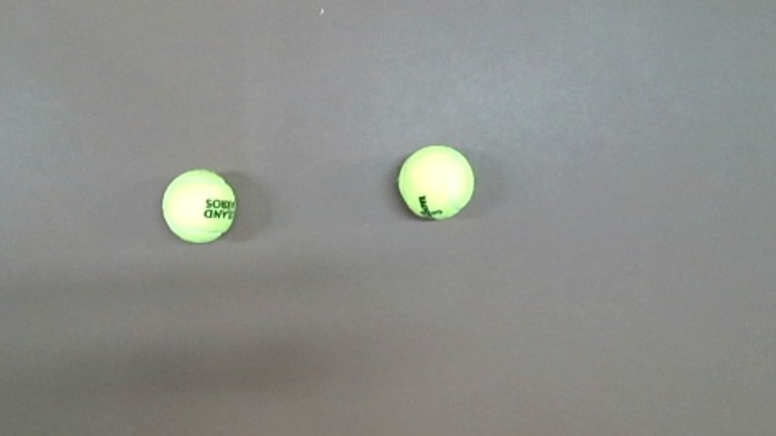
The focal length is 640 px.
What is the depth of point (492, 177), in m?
0.61
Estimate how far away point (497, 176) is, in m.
0.61
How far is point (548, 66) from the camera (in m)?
0.60
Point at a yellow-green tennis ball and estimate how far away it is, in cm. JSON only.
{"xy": [435, 182], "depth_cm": 56.2}
